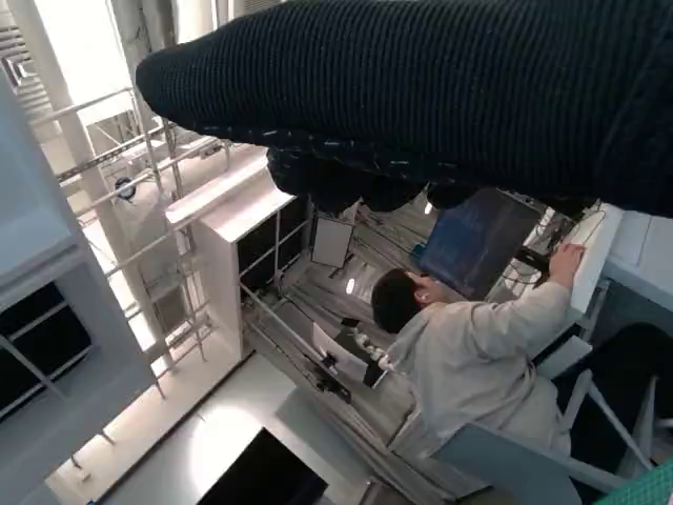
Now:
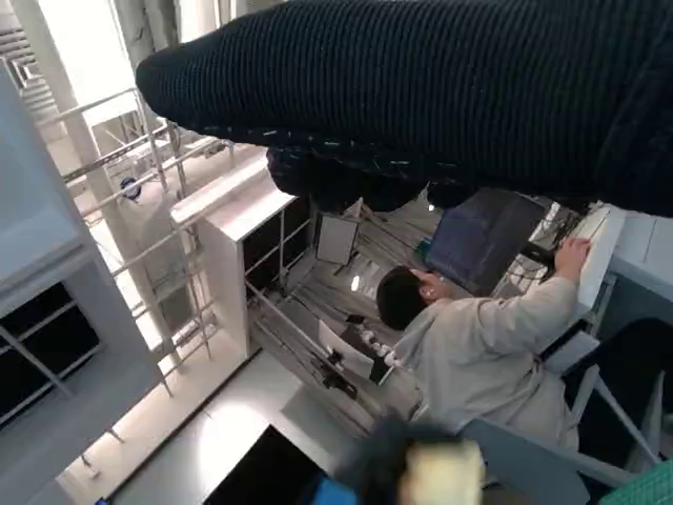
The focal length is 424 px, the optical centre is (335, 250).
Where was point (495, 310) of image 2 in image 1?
[489, 314]
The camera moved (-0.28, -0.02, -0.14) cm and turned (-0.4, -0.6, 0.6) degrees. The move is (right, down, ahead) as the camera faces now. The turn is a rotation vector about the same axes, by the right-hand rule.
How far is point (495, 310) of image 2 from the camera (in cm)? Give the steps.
Match in image 1: (489, 314)
Lens distortion: small
Corrected for the turn = (489, 314) rotated by (0.4, 0.6, -0.6) degrees = (495, 310)
Parallax in x = 495 - 495 = 0 px, too small to triangulate
Depth by eye ≈ 100.8 cm
